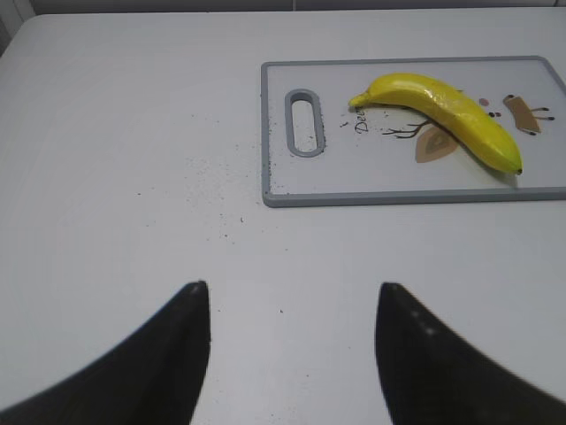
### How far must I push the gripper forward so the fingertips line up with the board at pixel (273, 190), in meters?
0.297 m or so.

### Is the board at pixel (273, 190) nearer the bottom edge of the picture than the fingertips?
No.

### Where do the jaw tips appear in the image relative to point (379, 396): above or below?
The jaw tips appear above point (379, 396) in the image.

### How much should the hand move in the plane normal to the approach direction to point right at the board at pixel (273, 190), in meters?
The gripper should go 0.016 m to the left and 0.067 m down.

